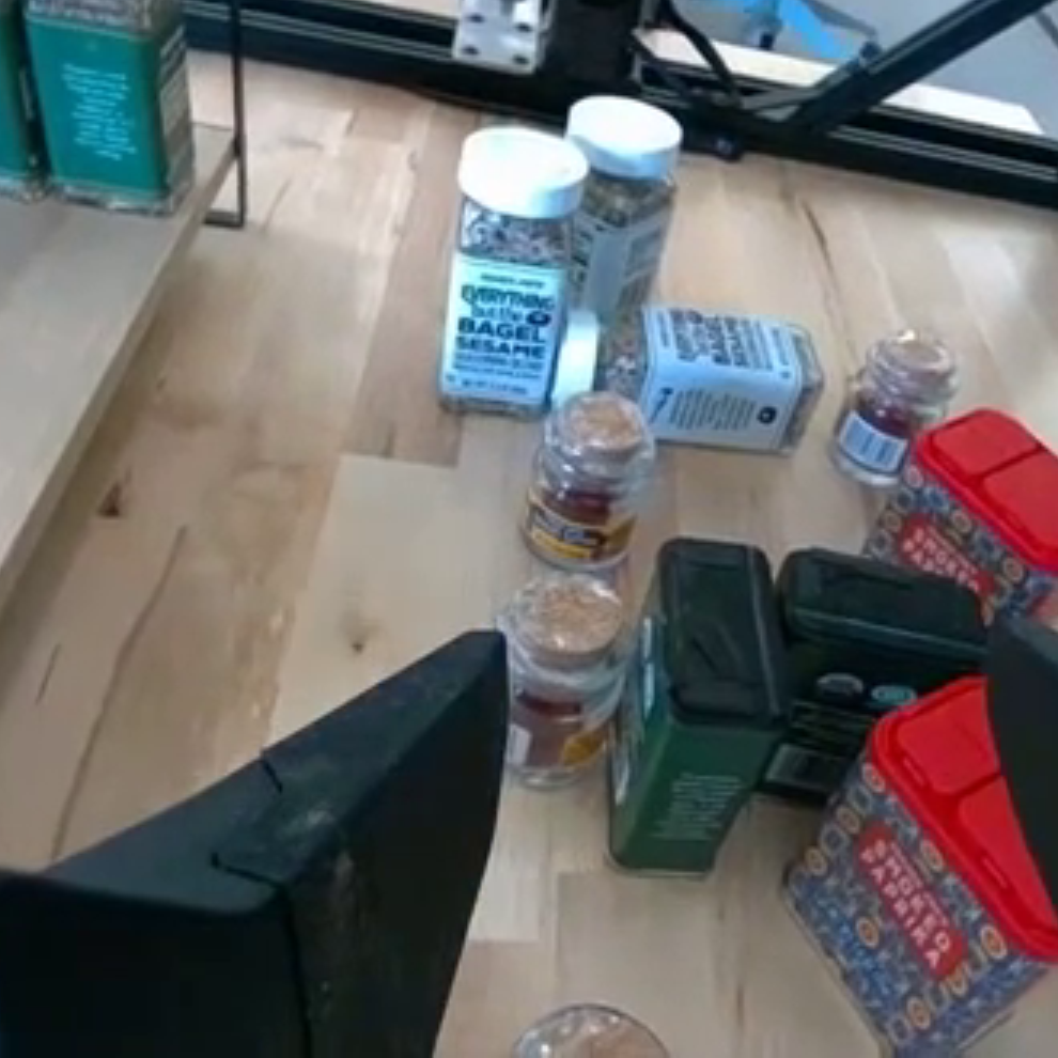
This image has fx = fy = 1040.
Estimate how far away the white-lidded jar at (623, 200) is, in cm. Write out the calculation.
True size ≈ 8.5 cm
Edges: (623, 97), (623, 312)
Size in the image = 312 - 97 = 215 px
Depth = focal length × true size / size in the image = 1040 × 8.5 / 215 = 41.1 cm
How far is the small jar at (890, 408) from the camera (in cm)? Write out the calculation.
True size ≈ 6.8 cm
Edges: (848, 476), (935, 337)
Size in the image = √((935 - 848)² + (476 - 337)²) = 164 px
Depth = focal length × true size / size in the image = 1040 × 6.8 / 164 = 43.1 cm
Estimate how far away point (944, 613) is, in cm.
28.5
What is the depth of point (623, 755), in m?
0.295
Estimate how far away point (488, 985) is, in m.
0.269
